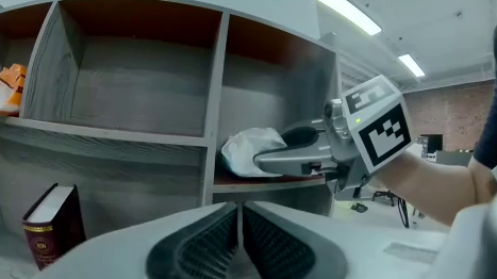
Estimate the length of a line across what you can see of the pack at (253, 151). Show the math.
Real size ~ 7.2 cm
Edge pixels: (253, 127), (253, 177)
Apparent size = 177 - 127 = 50 px
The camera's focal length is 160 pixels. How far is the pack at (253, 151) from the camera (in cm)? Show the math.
Distance from the camera = focal length * real size / apparent size = 160 * 7.2 / 50 = 23.0 cm
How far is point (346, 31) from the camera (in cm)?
212.3
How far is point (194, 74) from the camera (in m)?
0.344
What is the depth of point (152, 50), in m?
0.316
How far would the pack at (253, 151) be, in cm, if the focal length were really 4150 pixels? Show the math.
Distance from the camera = focal length * real size / apparent size = 4150 * 7.2 / 50 = 597.6 cm
